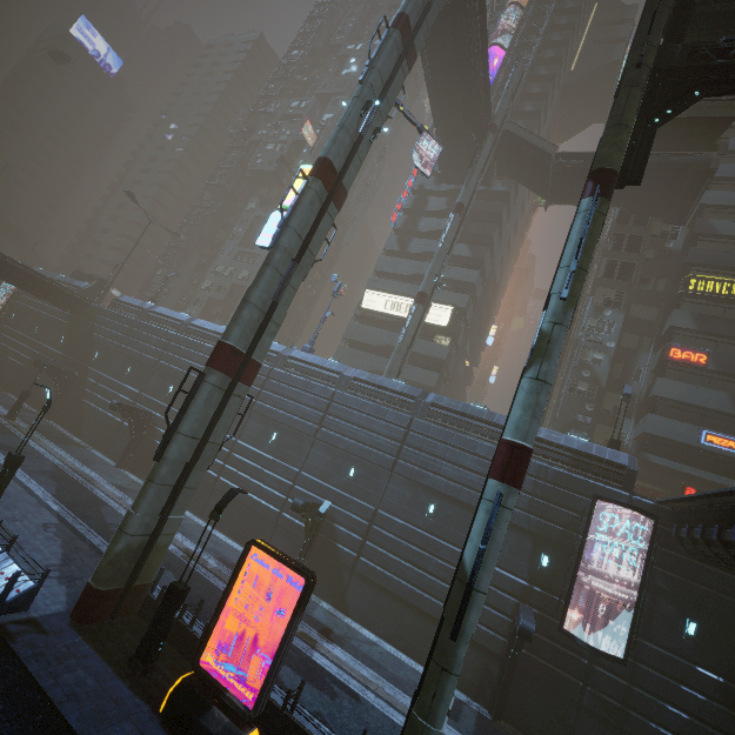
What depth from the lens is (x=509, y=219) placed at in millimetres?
45182

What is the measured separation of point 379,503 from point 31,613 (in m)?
15.9

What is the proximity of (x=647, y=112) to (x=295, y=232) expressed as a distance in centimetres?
1319

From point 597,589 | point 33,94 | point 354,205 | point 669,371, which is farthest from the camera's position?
point 33,94

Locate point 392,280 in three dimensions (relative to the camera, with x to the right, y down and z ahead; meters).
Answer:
(2.91, -10.26, 44.42)

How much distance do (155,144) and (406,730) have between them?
100390 millimetres

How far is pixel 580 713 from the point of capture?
656 inches

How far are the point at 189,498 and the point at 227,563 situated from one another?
9248 mm

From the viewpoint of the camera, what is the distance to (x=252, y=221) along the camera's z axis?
5945cm

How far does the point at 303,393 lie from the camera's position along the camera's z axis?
27.4 m

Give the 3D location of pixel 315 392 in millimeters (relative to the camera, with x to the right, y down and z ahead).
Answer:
(-3722, 1778, 27076)

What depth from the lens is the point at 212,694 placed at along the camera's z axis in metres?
10.3

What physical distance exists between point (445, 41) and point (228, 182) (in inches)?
1662

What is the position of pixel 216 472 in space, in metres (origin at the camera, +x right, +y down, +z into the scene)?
(-10.98, 7.64, 27.44)

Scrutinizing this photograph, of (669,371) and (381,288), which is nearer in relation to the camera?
(669,371)

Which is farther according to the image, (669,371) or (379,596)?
(669,371)

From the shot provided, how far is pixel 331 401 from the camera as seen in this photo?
26.6m

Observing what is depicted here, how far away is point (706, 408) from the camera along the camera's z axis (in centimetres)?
2709

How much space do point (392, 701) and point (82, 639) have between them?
37.9 feet

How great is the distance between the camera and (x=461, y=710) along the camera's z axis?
16624 mm

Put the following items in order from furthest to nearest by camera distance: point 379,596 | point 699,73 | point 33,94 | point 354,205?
1. point 33,94
2. point 354,205
3. point 379,596
4. point 699,73

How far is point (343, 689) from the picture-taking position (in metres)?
14.6

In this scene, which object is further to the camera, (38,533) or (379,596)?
(379,596)
